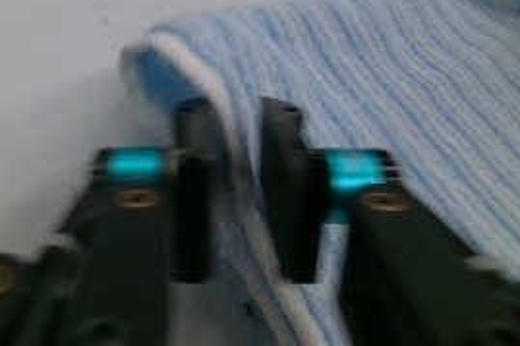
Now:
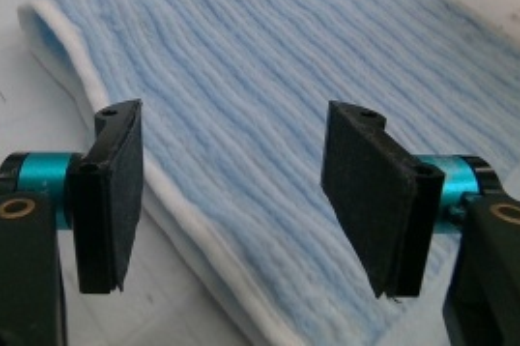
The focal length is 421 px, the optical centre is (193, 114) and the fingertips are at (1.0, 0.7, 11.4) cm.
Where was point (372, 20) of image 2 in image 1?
[515, 86]
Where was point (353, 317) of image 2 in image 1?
out of view
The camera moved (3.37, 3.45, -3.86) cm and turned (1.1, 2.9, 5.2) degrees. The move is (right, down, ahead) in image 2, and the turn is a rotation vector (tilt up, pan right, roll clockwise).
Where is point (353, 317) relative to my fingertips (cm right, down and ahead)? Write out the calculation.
Same point in image 1: out of view, so can't triangulate
Depth: about 13.7 cm
Right of the camera = (x - centre x) * depth / focal length = (353 - 193) * 13.7 / 421 = 5.2 cm
Down from the camera = (y - centre y) * depth / focal length = (317 - 114) * 13.7 / 421 = 6.6 cm
From the fingertips = (right, down, depth) - fingertips = (5.2, 6.6, 13.7) - (1.0, 0.7, 11.4) = (4.2, 5.9, 2.3) cm
Between the fingers? no
